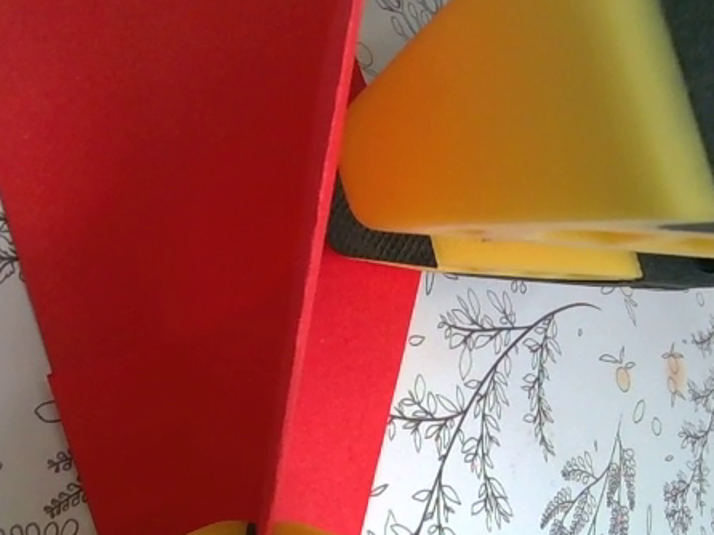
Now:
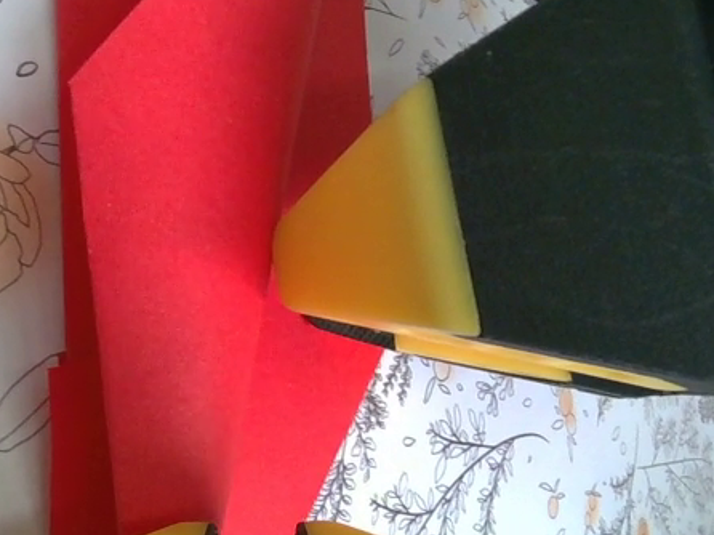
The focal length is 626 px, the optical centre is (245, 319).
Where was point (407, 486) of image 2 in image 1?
[426, 388]
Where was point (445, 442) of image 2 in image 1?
[465, 333]
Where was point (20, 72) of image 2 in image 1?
out of view
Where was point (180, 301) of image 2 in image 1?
moved
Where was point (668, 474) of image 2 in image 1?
out of view
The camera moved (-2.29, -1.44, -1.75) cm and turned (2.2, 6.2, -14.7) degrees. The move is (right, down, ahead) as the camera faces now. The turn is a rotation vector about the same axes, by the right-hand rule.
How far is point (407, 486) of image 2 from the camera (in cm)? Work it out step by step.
Same point in image 1: (426, 388)
Lens distortion: small
With the camera's turn undone = (426, 388) rotated by (-2.2, -6.2, 14.7) degrees = (330, 445)
Disparity in x = 330 - 407 = -77 px
Pixels from centre = 330 - 245 = 85 px
Depth = (focal length * move right - pixels from centre * move ahead) / disparity = (626 * (-2.29) - 85 * (-1.75)) / (-77) = (-1433.54 - (-148.75)) / (-77) = -1284.79 / (-77) = 16.7 cm
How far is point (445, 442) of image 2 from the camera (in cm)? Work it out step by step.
Same point in image 1: (465, 333)
Lens distortion: small
With the camera's turn undone = (465, 333) rotated by (-2.2, -6.2, 14.7) degrees = (379, 401)
Disparity in x = 379 - 445 = -66 px
Pixels from centre = 379 - 245 = 134 px
Depth = (focal length * move right - pixels from centre * move ahead) / disparity = (626 * (-2.29) - 134 * (-1.75)) / (-66) = (-1433.54 - (-234.5)) / (-66) = -1199.04 / (-66) = 18.2 cm
